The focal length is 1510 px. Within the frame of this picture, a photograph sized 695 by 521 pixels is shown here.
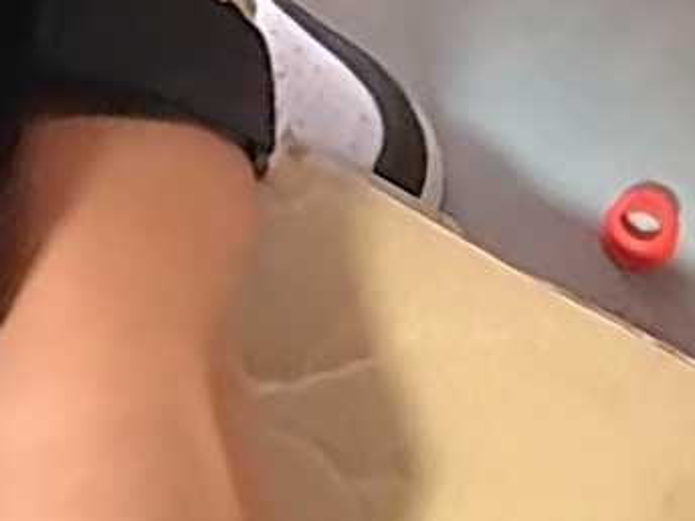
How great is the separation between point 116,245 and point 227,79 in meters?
0.038

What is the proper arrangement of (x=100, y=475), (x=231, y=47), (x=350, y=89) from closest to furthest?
(x=100, y=475) < (x=231, y=47) < (x=350, y=89)

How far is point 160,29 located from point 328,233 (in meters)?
0.127

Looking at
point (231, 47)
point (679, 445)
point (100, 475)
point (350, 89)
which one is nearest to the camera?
point (100, 475)

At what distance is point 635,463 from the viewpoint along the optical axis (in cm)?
35.8

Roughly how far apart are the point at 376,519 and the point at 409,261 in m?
0.067

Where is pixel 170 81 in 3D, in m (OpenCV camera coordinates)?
(-0.031, -0.031, 0.268)

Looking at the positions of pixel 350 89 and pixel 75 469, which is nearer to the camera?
pixel 75 469

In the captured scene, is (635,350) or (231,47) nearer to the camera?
(231,47)

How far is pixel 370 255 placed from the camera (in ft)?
1.259

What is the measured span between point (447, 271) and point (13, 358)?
14.8 centimetres

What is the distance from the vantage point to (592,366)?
0.371 meters

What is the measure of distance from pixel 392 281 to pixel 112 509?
144 millimetres

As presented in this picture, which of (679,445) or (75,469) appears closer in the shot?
(75,469)

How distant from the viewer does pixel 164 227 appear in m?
0.270

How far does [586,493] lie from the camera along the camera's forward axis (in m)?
0.356

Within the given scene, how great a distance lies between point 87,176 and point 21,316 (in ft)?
0.087

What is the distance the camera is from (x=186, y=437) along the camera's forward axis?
0.855 ft

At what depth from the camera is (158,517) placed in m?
0.251

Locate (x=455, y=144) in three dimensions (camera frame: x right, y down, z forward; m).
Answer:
(0.036, -0.038, 0.495)

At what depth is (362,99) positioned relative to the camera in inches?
18.07

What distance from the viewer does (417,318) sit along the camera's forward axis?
0.377 metres

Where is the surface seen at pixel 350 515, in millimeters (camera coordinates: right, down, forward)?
(1, 61, 358)
